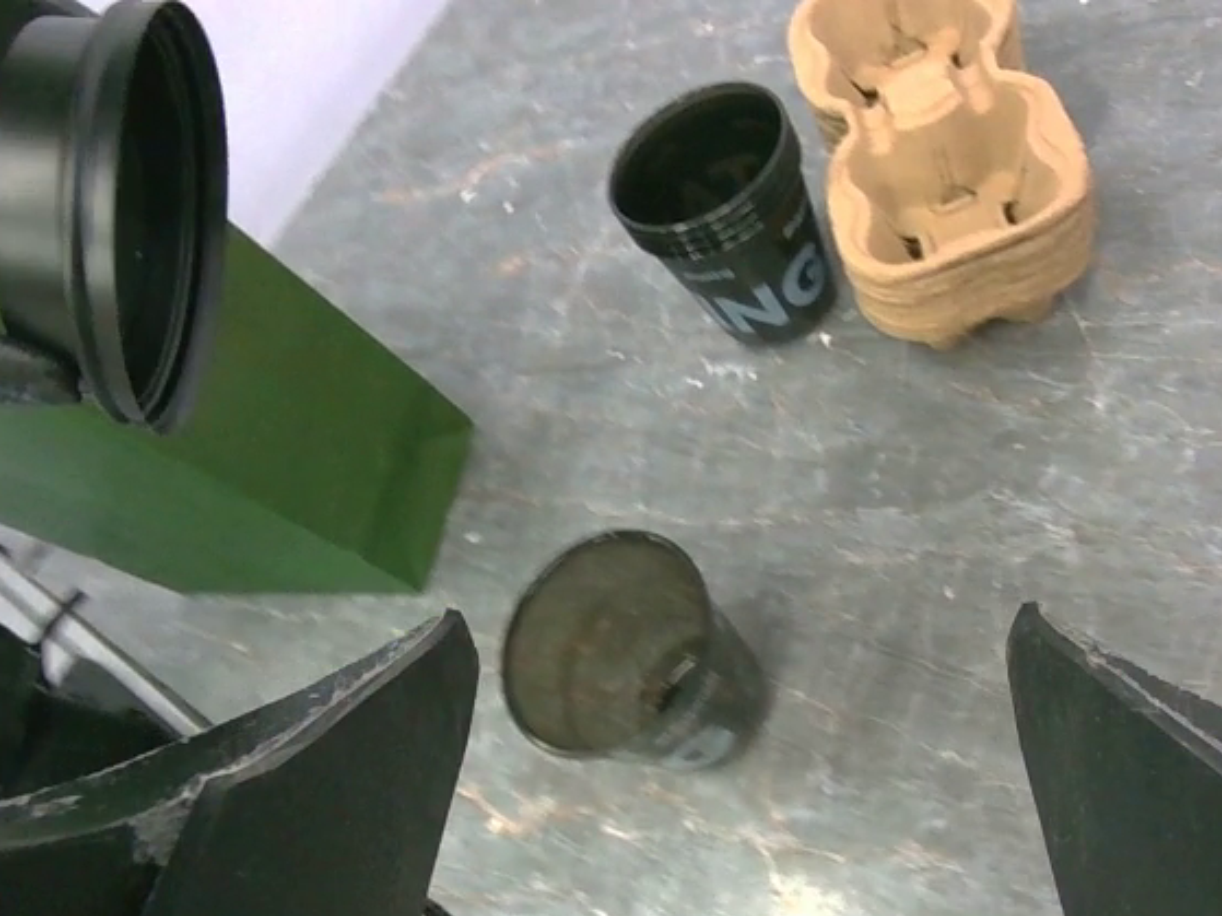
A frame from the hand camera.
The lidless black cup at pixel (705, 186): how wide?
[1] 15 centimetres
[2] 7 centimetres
[2]
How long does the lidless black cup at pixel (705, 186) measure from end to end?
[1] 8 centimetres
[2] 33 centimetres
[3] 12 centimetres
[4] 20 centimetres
[3]
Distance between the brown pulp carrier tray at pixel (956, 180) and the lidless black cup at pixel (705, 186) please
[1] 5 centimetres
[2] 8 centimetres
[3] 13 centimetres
[3]
